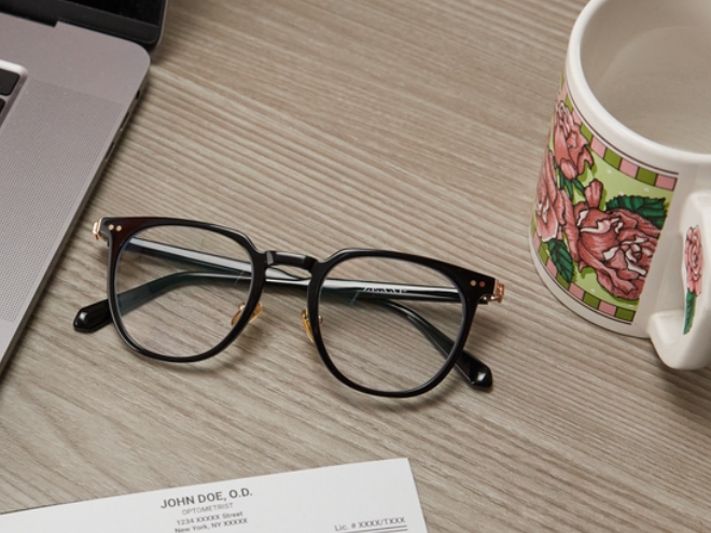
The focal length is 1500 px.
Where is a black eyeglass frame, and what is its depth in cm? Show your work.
Position in the image: (319, 272)
Edges: (109, 272), (471, 324)
Apparent size = √((471 − 109)² + (324 − 272)²) = 366 px
Real size ≈ 12.6 cm
Distance from the camera = focal length × real size ÷ apparent size = 1500 × 12.6 ÷ 366 = 51.6 cm
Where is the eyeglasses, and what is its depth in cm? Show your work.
Position in the image: (339, 312)
Edges: (110, 274), (469, 328)
Apparent size = √((469 − 110)² + (328 − 274)²) = 363 px
Real size ≈ 12.6 cm
Distance from the camera = focal length × real size ÷ apparent size = 1500 × 12.6 ÷ 363 = 52.1 cm
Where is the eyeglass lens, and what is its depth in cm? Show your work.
Position in the image: (389, 322)
Edges: (320, 299), (455, 342)
Apparent size = √((455 − 320)² + (342 − 299)²) = 142 px
Real size ≈ 4.9 cm
Distance from the camera = focal length × real size ÷ apparent size = 1500 × 4.9 ÷ 142 = 51.8 cm
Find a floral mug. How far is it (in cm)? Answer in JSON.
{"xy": [635, 167], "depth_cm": 45.7}
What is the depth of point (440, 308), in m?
0.522
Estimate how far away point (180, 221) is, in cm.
52.5
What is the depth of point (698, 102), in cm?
51.4
